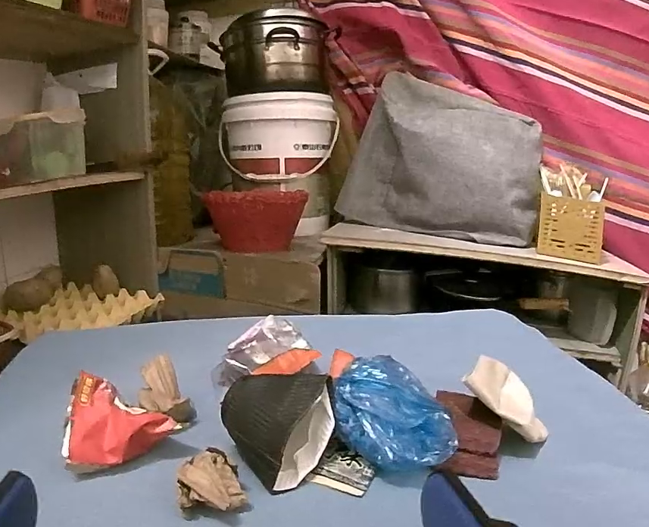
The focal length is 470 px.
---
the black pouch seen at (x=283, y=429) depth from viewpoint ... 302 millimeters
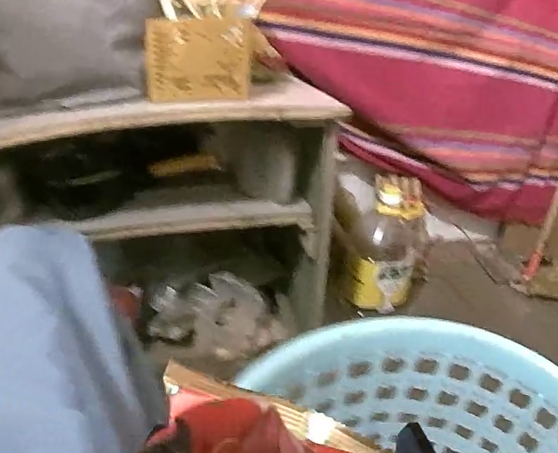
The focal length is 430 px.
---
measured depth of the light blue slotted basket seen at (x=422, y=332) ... 252 millimeters
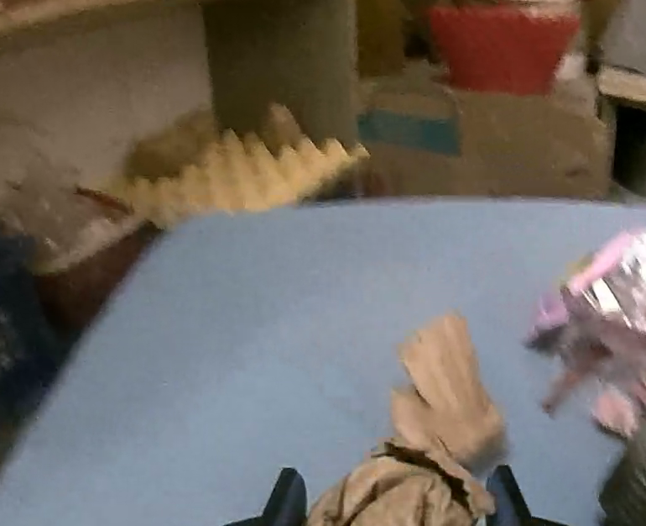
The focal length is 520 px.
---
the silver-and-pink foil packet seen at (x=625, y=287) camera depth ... 207 millimeters
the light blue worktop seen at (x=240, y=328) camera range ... 303 millimeters
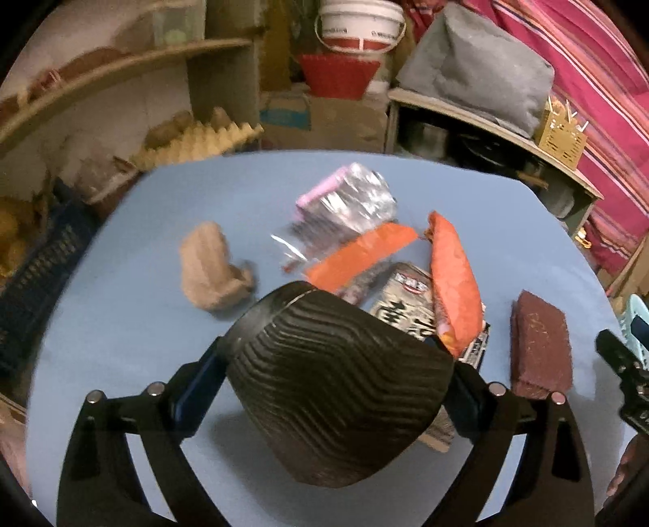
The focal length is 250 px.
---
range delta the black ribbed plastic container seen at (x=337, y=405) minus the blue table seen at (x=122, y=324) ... -85 millimeters
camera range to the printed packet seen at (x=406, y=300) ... 174 millimeters
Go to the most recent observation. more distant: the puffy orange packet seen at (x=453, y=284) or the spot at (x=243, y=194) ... the spot at (x=243, y=194)
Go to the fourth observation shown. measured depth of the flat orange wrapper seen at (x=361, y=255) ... 147 millimeters
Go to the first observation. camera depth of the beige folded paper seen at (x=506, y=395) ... 357 millimeters
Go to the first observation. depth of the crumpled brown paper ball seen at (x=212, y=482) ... 268 millimeters
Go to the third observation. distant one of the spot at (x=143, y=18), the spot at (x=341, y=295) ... the spot at (x=143, y=18)
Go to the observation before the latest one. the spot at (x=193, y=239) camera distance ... 414 millimeters
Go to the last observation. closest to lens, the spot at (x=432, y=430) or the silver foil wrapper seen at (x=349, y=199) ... the spot at (x=432, y=430)
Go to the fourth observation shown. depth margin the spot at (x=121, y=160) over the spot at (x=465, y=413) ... 294 millimeters
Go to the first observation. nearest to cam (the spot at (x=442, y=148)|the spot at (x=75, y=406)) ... the spot at (x=75, y=406)
